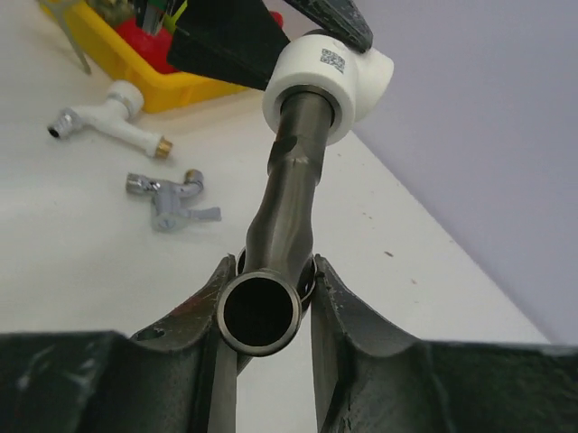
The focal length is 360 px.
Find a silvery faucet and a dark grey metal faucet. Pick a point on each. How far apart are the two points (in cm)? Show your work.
Silvery faucet: at (172, 200), depth ≈ 34.7 cm
Dark grey metal faucet: at (294, 179), depth ≈ 11.3 cm
Difference in the image plane ≈ 11.7 cm
Depth difference = 34.7 − 11.3 = 23.4 cm
Distance = √(difference in the image plane² + depth difference²) = √(11.7² + 23.4²) = 26.2 cm
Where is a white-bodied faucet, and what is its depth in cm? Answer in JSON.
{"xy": [108, 118], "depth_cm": 37.2}
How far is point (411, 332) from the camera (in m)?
0.44
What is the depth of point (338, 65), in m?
0.14
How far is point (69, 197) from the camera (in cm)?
32.0
